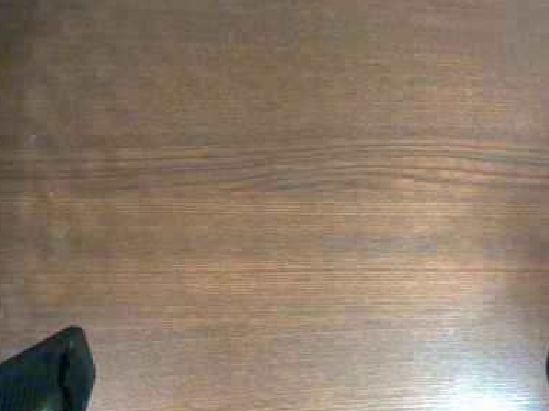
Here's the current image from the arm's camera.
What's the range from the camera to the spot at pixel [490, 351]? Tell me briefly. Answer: About 0.357 metres from the camera.
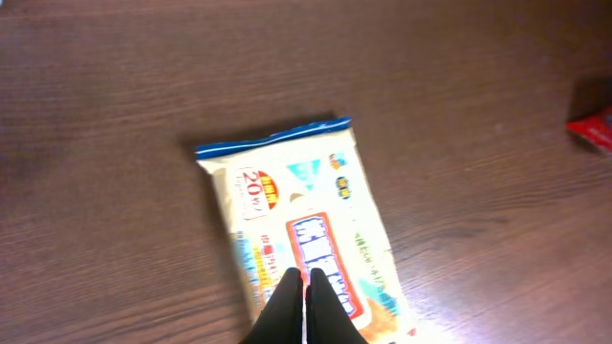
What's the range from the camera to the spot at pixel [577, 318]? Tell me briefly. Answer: About 0.336 metres from the camera.
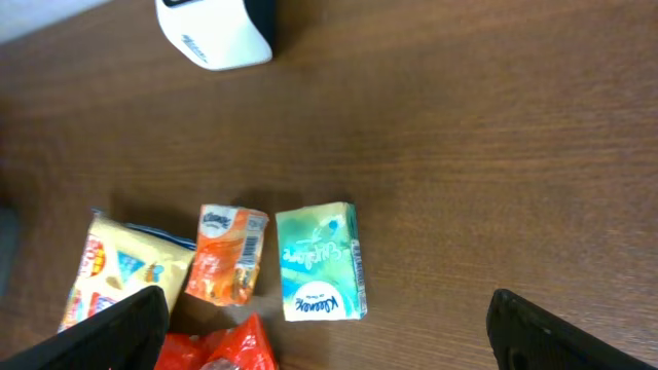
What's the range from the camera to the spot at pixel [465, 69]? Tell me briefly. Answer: About 0.225 metres from the camera.
